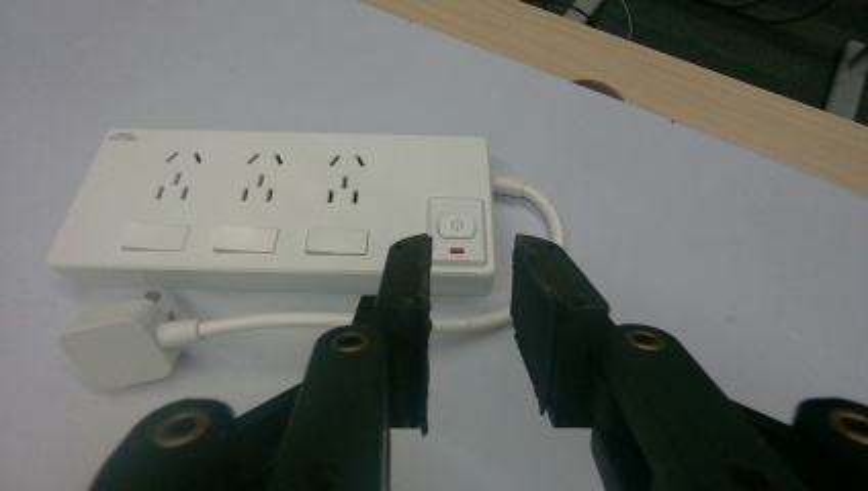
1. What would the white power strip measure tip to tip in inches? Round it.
8
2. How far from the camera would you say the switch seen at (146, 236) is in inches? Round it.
9
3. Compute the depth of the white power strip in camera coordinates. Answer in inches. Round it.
9
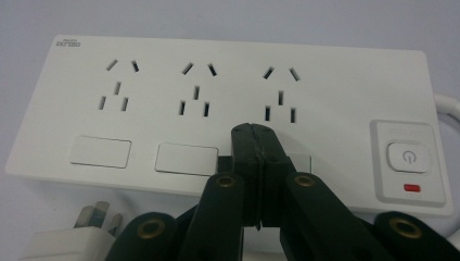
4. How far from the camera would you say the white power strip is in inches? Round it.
5
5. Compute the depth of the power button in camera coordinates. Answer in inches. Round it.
4
